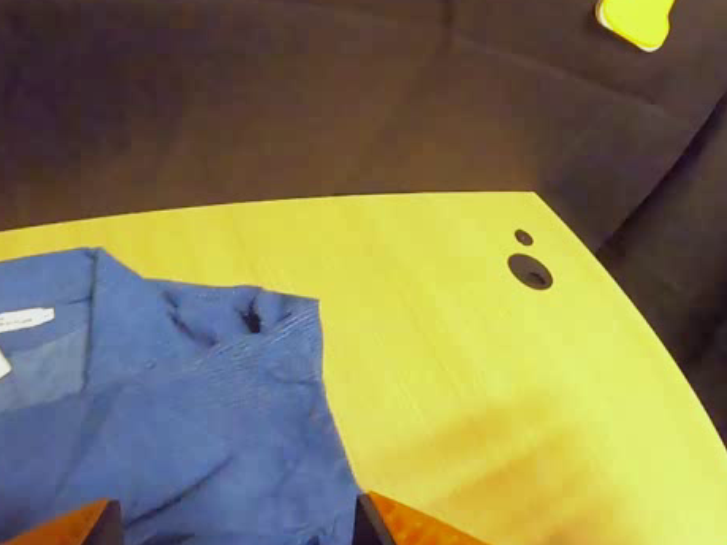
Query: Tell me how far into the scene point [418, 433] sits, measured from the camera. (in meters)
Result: around 0.331 meters
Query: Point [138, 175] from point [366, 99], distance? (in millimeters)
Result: around 201 millimeters
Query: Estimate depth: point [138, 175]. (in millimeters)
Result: around 379 millimeters
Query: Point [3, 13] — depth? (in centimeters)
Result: around 20.1 centimeters
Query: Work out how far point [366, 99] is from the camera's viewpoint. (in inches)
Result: around 15.9 inches
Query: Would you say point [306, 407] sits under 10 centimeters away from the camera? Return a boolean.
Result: false
